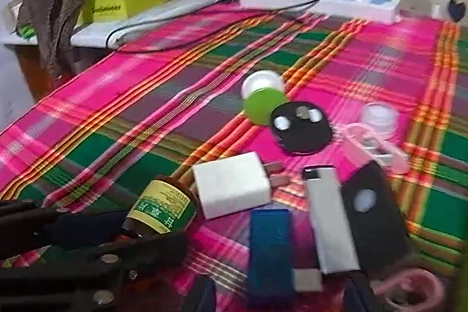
<question>Can you tell whether the blue case is broader than 3.8 cm? Return a boolean.</question>
<answer>false</answer>
<question>Say the depth of the blue case. Tell me briefly.</question>
<answer>16.2 cm, roughly.</answer>
